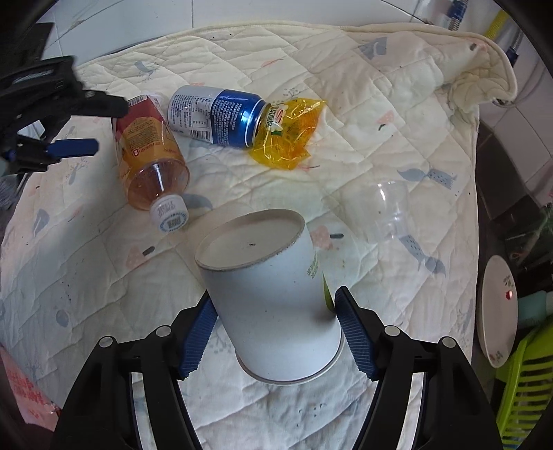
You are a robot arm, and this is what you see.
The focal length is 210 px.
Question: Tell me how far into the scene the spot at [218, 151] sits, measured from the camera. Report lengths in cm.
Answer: Roughly 23.0 centimeters

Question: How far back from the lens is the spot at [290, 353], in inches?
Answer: Roughly 3.8 inches

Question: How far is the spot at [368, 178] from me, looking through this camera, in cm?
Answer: Roughly 23.6 centimeters

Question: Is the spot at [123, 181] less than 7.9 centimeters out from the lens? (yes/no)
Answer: No

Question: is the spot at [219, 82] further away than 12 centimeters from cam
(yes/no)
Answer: Yes

